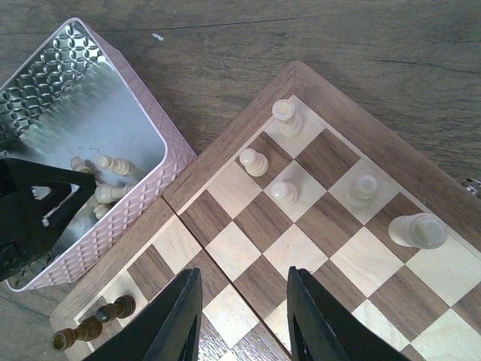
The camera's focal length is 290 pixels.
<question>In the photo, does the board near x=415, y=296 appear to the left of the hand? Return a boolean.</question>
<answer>False</answer>
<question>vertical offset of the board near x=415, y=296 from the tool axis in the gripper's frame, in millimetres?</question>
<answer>Down 59 millimetres.</answer>
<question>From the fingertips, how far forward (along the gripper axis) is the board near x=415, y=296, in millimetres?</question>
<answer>About 52 millimetres.</answer>
